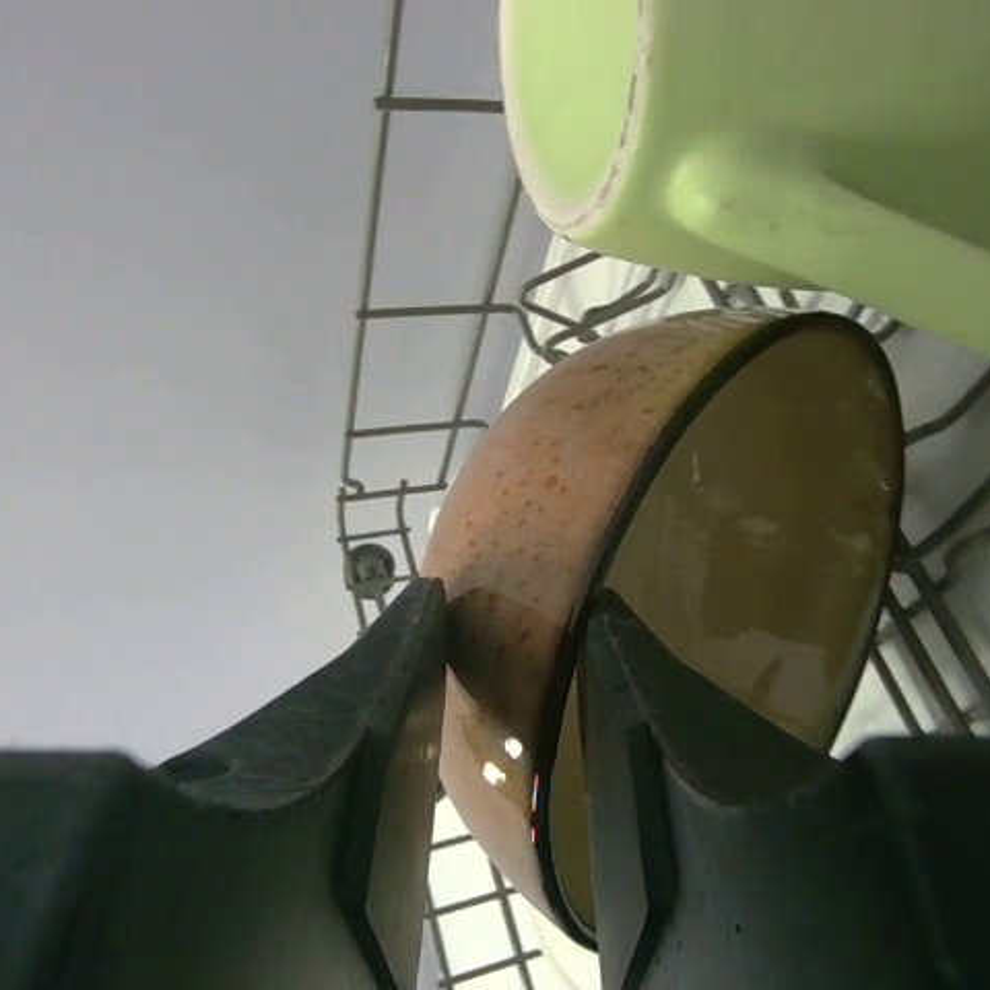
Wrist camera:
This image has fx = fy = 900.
In gripper-forward terms, how far away is the brown bowl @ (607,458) from the tips? Answer: 0.7cm.
fingertips—the pale green mug distance? Answer: 8.8cm.
Tell me whether the brown bowl sits left of the fingers. Reply YES or NO. Answer: NO.
